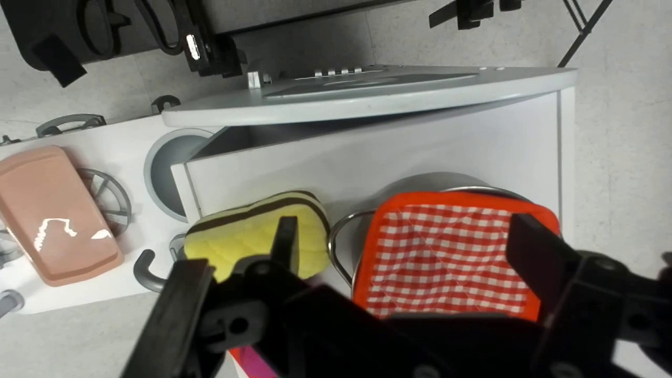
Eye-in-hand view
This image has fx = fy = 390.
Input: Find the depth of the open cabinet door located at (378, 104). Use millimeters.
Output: 188 millimeters
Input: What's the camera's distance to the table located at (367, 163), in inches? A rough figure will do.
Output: 10 inches
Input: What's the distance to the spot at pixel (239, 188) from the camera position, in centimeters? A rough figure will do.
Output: 25 centimeters
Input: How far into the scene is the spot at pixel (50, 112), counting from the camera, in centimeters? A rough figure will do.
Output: 107 centimeters
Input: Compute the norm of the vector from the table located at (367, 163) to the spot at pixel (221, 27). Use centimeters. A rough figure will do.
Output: 20 centimeters
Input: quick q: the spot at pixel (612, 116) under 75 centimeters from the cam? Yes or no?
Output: no
